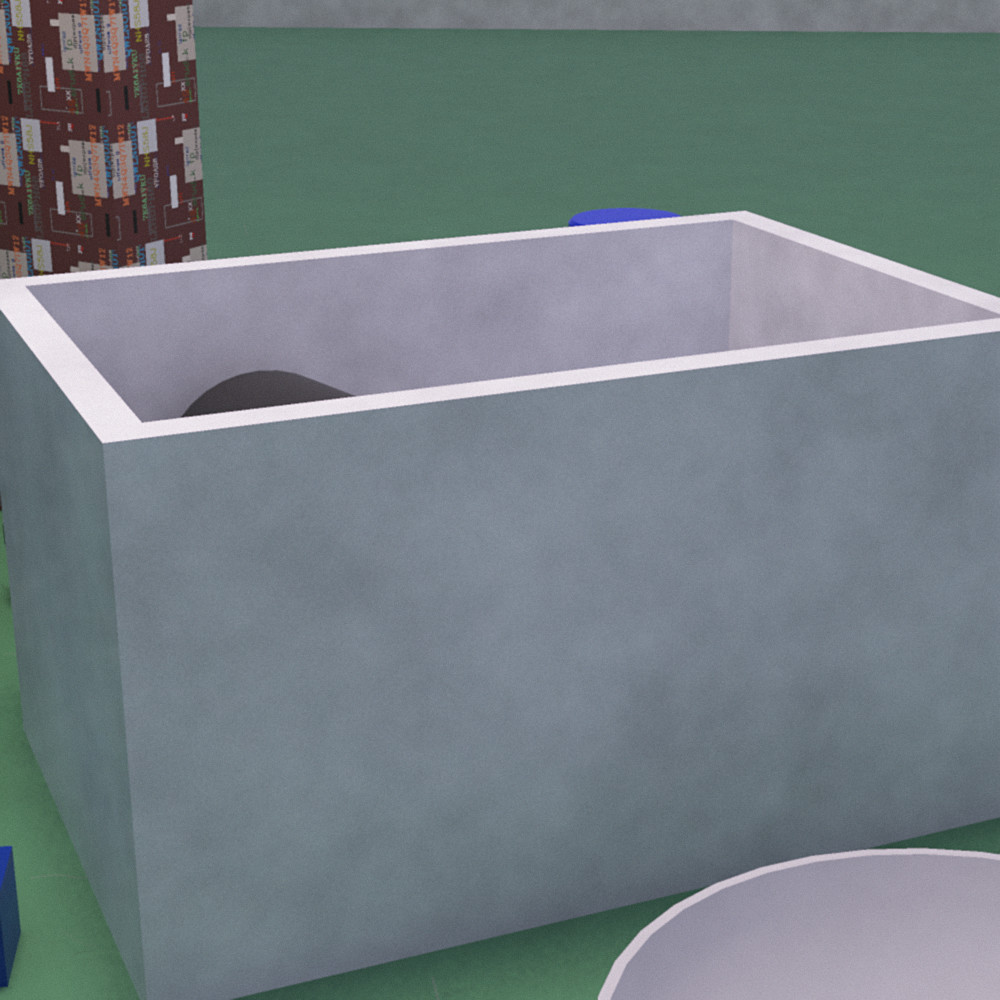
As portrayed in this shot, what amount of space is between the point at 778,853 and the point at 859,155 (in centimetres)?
142.2

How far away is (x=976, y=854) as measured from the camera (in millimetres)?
520

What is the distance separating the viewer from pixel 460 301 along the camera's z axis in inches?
28.31

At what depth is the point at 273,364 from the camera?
69.8 cm

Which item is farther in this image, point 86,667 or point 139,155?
point 139,155

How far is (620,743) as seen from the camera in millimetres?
578

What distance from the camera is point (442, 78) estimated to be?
2545 millimetres

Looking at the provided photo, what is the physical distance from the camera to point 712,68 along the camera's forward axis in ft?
8.616

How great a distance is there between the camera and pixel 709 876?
0.607 metres

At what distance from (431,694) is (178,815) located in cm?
7.8

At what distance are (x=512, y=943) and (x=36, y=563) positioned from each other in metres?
0.197

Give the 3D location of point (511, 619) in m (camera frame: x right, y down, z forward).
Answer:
(0.003, 0.034, 0.550)

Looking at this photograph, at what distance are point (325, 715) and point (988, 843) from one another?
0.774 feet

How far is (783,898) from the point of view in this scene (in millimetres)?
513

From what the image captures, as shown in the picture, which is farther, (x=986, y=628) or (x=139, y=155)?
(x=139, y=155)

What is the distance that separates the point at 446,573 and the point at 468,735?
0.169 feet

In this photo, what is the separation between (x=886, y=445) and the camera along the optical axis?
0.583 meters

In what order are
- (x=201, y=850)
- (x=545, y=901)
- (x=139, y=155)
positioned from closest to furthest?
(x=201, y=850)
(x=545, y=901)
(x=139, y=155)

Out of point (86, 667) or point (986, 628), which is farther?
point (986, 628)

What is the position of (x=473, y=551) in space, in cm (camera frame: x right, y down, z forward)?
(-0.7, 1.4, 53.8)

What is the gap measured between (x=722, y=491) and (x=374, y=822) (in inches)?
5.48

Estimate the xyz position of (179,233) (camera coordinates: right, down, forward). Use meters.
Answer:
(-0.147, -0.122, 0.884)

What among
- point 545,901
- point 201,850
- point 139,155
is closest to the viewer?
point 201,850
